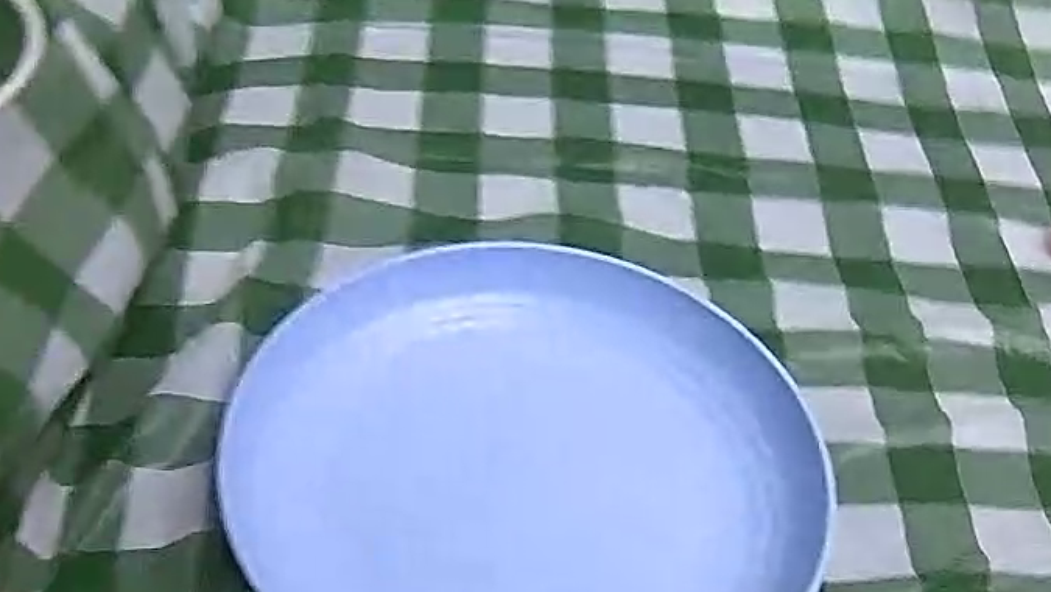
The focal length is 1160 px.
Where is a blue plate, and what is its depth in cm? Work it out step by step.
Position in the image: (481, 433)
Edge pixels: (219, 485), (823, 451)
Span in the image = √((823 - 219)² + (485 - 451)²) = 605 px
True span ≈ 20.0 cm
Depth = focal length × true span / span in the image = 1160 × 20.0 / 605 = 38.3 cm
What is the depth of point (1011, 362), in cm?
45.7
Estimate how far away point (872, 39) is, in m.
0.594
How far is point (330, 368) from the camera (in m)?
0.399
